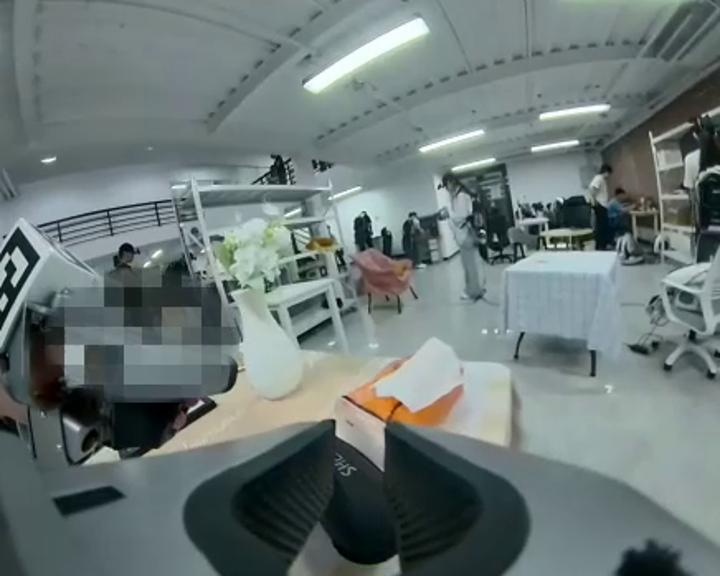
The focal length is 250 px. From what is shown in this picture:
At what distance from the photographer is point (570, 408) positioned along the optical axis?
3.159 feet

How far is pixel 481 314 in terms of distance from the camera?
2504 millimetres

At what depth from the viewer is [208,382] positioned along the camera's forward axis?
126mm

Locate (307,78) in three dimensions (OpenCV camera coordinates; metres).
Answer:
(-0.457, -1.836, 1.803)

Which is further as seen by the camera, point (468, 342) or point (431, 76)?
point (431, 76)

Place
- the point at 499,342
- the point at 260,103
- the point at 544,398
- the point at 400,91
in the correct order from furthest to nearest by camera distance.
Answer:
the point at 400,91, the point at 260,103, the point at 499,342, the point at 544,398

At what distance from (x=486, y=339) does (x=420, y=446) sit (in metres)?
2.20

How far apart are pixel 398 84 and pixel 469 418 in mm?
3583

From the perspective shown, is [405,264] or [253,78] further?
[405,264]

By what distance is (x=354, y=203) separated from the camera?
492.5 cm

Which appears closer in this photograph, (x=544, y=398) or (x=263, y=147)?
(x=544, y=398)

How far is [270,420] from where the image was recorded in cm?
35.4

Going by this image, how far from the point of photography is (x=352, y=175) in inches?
192.17

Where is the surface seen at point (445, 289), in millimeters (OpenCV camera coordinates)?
(1293, 20, 3664)

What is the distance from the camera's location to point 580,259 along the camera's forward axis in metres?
1.26

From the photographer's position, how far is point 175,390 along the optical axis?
0.374 ft

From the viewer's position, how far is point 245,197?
2558mm

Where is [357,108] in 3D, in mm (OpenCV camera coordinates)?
(-41, -2457, 2997)

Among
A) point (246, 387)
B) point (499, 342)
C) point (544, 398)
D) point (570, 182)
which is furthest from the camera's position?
point (570, 182)

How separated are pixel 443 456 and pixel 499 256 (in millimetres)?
5198

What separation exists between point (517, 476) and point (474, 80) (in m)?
3.81

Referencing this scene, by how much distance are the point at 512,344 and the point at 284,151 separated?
3.84 m

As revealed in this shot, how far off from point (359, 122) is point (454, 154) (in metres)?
2.64
